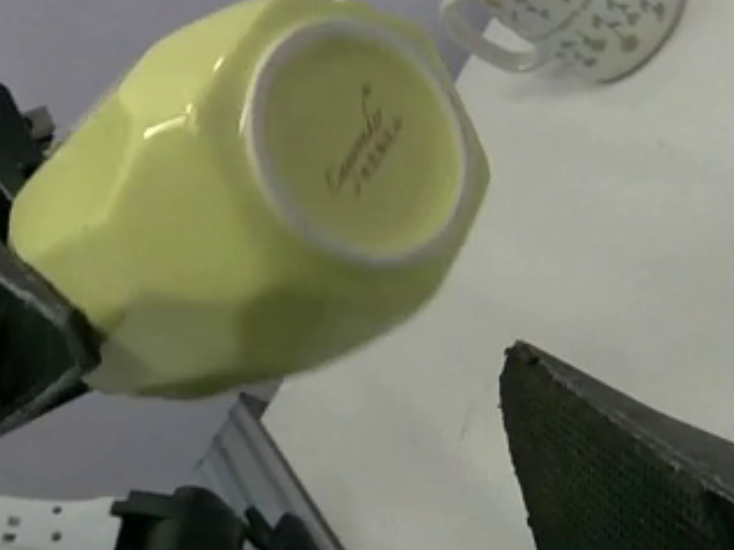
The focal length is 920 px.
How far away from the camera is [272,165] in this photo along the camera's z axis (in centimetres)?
14.8

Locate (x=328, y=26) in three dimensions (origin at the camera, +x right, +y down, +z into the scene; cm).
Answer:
(-0.7, -4.3, 15.6)

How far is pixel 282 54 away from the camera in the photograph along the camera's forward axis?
15.0cm

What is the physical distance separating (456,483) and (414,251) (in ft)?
1.419

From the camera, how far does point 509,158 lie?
68.5 centimetres

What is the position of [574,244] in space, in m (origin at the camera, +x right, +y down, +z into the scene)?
(0.125, -0.019, 0.581)

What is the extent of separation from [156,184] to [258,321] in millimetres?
30

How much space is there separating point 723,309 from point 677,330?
27 mm

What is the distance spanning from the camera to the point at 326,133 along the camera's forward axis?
0.508ft

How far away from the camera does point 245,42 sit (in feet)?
0.492

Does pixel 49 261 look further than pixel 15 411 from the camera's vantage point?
No

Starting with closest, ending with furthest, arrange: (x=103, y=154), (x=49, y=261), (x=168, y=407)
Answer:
(x=103, y=154)
(x=49, y=261)
(x=168, y=407)

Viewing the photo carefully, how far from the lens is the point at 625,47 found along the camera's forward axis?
593mm

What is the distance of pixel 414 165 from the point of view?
164 mm

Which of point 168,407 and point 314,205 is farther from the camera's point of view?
point 168,407

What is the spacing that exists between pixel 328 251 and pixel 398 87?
0.113 ft

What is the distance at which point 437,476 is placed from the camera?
58.6cm

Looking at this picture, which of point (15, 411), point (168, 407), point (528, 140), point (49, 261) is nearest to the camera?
point (49, 261)

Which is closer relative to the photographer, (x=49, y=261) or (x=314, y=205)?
(x=314, y=205)

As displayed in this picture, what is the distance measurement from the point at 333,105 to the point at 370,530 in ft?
1.654

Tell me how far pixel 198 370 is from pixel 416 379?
48.6cm

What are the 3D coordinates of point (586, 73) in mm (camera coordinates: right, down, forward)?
(143, -134, 622)

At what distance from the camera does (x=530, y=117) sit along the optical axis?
69.0cm
